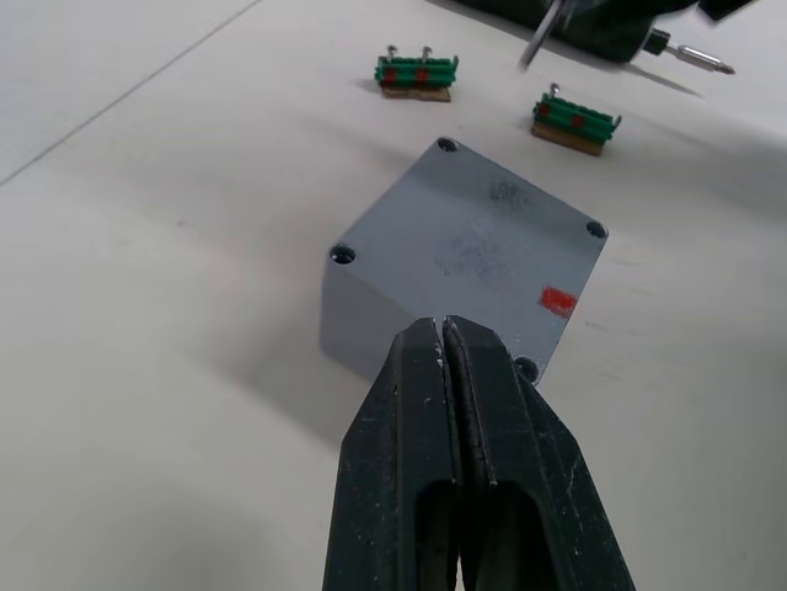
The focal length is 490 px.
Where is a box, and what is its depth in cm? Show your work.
Location: (368, 323)
Opposite edges: (351, 225), (557, 344)
Span in the image = √((557 − 351)² + (344 − 225)²) = 238 px
Physical span ≈ 7.2 cm
Distance = focal length × physical span / span in the image = 490 × 7.2 / 238 = 14.8 cm
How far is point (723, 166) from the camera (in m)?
0.309
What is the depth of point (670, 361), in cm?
21.1
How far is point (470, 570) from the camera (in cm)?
6.3
